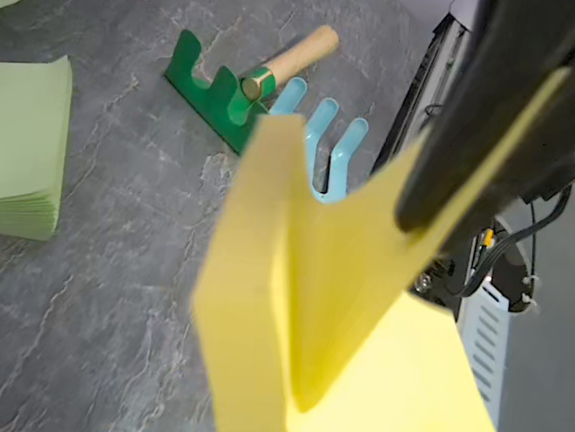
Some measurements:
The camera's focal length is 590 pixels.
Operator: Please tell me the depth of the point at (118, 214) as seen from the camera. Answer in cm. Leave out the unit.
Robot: 29.7
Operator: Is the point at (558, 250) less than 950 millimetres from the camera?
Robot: Yes
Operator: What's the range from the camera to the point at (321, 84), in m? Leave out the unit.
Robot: 0.447
